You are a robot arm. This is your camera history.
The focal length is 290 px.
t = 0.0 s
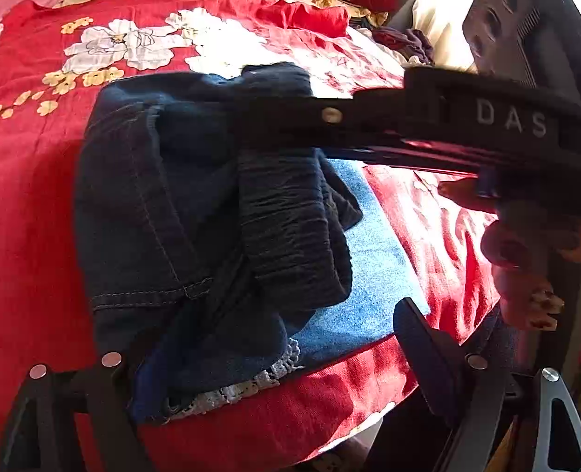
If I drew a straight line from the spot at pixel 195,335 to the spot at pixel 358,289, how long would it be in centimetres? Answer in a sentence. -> The 3D distance between the spot at pixel 195,335 and the spot at pixel 358,289 comes to 10.6 centimetres.
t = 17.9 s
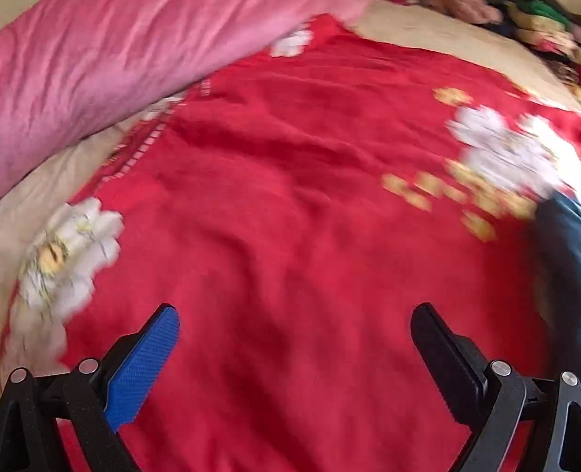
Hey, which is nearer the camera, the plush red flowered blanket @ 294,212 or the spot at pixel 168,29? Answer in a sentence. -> Measured from the camera, the closer of the plush red flowered blanket @ 294,212 and the spot at pixel 168,29 is the plush red flowered blanket @ 294,212.
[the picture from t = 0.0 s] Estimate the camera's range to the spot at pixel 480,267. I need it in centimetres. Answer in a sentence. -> The spot at pixel 480,267 sits 23.0 centimetres from the camera.
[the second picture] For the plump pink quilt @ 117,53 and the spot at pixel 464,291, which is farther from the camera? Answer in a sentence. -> Of the plump pink quilt @ 117,53 and the spot at pixel 464,291, the camera is farther from the plump pink quilt @ 117,53.
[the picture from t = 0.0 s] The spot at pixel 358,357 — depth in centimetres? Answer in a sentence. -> The scene depth at the spot at pixel 358,357 is 17.0 centimetres.
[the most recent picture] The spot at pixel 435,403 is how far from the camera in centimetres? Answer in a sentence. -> The spot at pixel 435,403 lies at roughly 13.0 centimetres from the camera.
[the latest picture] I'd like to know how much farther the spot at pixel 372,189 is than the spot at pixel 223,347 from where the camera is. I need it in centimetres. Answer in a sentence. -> Subtracting the depth of the spot at pixel 223,347 from that of the spot at pixel 372,189 gives 7.4 centimetres.
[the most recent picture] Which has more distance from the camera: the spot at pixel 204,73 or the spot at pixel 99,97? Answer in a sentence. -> Of the spot at pixel 99,97 and the spot at pixel 204,73, the more distant from the viewpoint is the spot at pixel 204,73.
